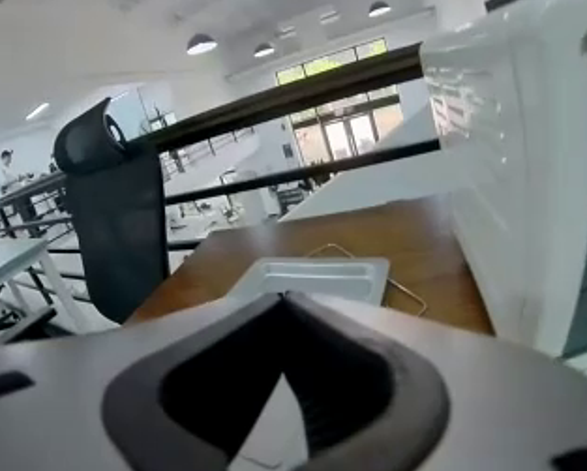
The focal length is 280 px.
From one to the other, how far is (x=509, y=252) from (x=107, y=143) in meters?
0.782

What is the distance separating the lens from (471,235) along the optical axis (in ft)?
0.880

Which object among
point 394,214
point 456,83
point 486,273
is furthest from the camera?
point 394,214

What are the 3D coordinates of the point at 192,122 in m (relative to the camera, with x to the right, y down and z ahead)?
(-0.287, -0.304, 0.715)

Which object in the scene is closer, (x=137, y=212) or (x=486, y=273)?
(x=486, y=273)

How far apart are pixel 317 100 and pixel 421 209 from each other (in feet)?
1.119

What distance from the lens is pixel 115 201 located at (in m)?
0.687

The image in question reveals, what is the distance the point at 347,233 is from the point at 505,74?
0.413m

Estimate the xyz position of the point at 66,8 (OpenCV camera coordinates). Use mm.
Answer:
(-3495, -3148, 2583)

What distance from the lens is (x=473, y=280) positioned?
0.320m

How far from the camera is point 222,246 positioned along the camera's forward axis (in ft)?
2.025

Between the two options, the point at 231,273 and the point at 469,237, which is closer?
the point at 469,237

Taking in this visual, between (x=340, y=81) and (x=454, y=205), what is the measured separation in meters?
0.398

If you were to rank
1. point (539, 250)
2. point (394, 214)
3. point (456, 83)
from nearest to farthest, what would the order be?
point (539, 250)
point (456, 83)
point (394, 214)

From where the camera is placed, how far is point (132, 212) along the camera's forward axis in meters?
0.665

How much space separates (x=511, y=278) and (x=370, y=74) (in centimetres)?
52.9

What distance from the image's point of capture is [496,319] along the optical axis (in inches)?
8.79

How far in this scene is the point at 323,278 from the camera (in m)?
0.423

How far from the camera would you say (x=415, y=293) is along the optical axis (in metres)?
0.343

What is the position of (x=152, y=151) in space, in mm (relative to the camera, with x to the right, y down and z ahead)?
(-327, -182, 588)

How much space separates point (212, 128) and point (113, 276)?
526 millimetres

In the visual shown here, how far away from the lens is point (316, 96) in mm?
598
